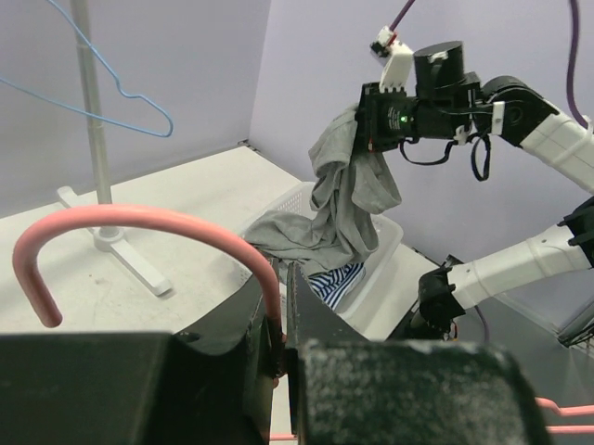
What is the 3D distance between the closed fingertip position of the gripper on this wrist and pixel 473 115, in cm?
40.0

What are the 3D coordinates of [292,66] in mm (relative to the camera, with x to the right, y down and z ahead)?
(-6, -453, 1027)

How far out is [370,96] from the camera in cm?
51.7

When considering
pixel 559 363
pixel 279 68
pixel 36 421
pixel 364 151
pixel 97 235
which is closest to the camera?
pixel 36 421

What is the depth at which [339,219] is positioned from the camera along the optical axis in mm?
647

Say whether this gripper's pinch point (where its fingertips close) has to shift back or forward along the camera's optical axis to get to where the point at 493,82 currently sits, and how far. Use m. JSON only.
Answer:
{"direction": "forward", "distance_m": 0.309}

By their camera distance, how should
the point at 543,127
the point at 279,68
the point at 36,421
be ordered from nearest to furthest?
the point at 36,421, the point at 543,127, the point at 279,68

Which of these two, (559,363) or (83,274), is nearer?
(83,274)

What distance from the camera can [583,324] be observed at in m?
0.77

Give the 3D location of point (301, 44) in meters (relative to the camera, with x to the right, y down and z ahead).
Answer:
(0.017, -0.496, 0.985)

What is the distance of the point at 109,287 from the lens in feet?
2.12

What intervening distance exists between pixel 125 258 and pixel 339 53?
70.6 centimetres

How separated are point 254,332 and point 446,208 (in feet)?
3.00

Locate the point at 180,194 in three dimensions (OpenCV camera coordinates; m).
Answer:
(-0.285, -0.081, 0.908)

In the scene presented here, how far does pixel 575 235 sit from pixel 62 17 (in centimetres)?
91.4

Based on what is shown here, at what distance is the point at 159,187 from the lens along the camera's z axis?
90.9cm

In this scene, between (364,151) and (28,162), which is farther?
(28,162)

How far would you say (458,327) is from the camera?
76.3 centimetres

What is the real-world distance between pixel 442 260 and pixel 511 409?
100.7 centimetres

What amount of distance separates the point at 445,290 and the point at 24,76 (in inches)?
32.88

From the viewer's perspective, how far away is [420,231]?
97.2 cm

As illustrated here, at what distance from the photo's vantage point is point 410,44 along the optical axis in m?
0.82

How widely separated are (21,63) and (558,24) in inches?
37.98

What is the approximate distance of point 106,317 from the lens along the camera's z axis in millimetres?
600

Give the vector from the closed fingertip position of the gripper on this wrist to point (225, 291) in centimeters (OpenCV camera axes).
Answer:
(-12.7, 10.8, 55.1)

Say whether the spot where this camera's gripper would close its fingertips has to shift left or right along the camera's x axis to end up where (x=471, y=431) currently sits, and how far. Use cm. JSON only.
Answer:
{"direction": "right", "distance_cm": 1.9}

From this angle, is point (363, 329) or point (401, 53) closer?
point (401, 53)
